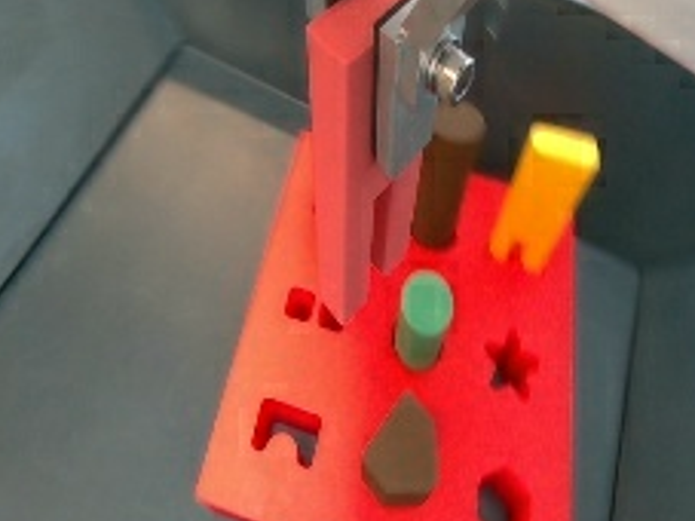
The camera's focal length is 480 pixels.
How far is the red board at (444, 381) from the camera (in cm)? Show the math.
Real span: about 22.9 cm
Edges: (245, 323), (571, 419)
Span in pixels = sqrt((571 - 245)^2 + (419 - 323)^2) = 340 px
Distance = focal length * real span / span in pixels = 480 * 22.9 / 340 = 32.3 cm
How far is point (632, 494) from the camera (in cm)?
33.4
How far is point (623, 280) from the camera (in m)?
0.42
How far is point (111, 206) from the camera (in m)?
0.44
